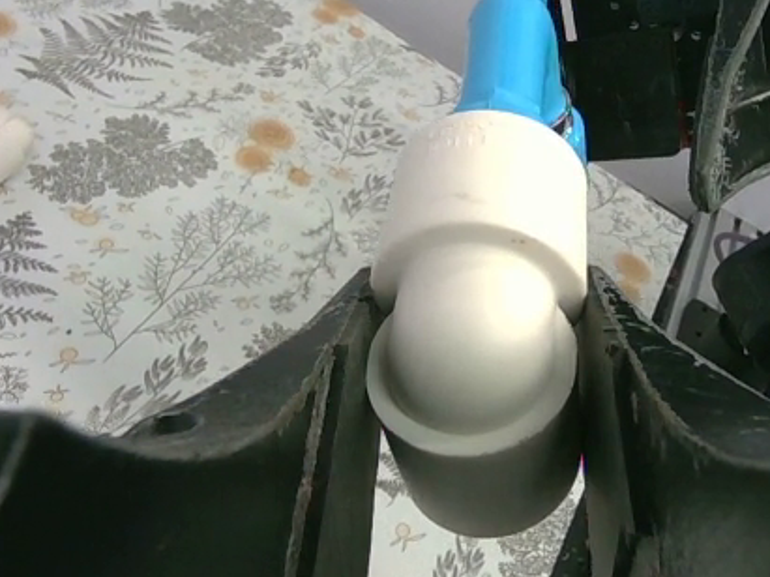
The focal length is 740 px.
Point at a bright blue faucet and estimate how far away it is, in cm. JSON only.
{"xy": [514, 73], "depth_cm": 16.4}
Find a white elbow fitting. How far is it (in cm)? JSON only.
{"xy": [480, 266], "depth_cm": 11.4}
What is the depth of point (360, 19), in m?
0.850
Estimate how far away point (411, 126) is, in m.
0.731
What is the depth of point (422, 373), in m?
0.108
